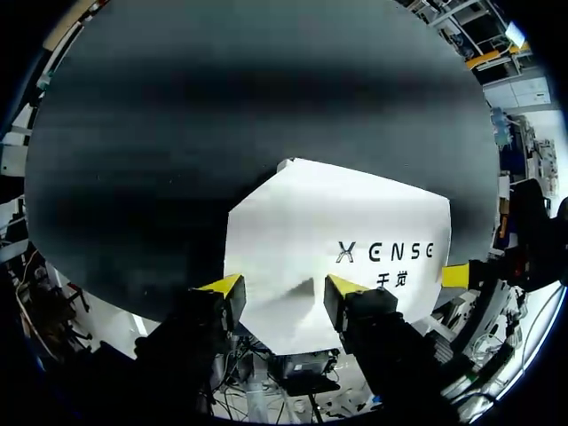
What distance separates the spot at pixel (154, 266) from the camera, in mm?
144 millimetres
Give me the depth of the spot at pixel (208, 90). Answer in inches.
5.4 inches
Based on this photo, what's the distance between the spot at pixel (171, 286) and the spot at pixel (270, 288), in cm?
10.6 centimetres
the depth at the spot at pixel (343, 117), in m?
0.164 metres
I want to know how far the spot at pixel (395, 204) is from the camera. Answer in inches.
5.4 inches
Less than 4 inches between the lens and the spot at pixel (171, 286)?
No
